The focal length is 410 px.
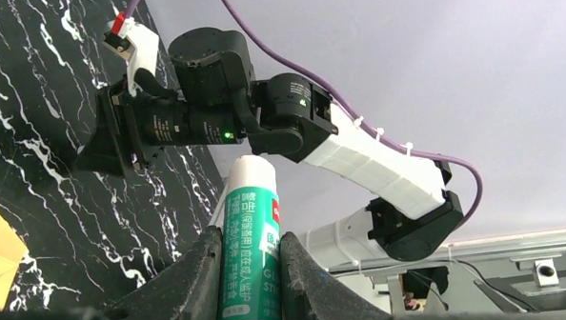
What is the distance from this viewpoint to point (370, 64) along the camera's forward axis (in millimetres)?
785

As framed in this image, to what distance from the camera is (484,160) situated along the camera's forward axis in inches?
33.58

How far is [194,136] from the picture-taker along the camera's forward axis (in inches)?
17.05

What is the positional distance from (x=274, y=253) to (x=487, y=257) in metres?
0.972

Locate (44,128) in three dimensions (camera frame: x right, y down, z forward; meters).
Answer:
(-0.271, -0.036, 0.451)

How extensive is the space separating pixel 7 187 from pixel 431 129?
721mm

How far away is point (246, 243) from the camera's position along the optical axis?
0.420 ft

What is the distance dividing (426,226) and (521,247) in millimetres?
548

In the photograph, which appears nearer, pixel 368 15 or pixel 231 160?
pixel 368 15

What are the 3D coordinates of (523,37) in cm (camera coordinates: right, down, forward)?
(39.7, -20.2, 71.6)

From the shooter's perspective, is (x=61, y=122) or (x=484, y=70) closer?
(x=61, y=122)

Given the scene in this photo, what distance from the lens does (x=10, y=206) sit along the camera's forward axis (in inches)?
15.22

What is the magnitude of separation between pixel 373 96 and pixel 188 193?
399 millimetres

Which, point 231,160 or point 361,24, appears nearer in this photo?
point 361,24

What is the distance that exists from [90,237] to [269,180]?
41.5 cm

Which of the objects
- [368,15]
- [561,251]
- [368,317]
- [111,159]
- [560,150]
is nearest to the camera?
[368,317]

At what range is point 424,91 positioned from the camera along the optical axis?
0.793 metres

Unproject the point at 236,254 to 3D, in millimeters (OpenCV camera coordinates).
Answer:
(-14, 29, 126)

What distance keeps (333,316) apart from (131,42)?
0.408 meters

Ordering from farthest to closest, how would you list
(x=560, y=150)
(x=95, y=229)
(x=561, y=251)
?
1. (x=561, y=251)
2. (x=560, y=150)
3. (x=95, y=229)

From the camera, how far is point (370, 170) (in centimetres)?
46.7

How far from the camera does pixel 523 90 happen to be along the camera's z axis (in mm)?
764

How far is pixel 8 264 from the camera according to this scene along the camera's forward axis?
36.6 centimetres
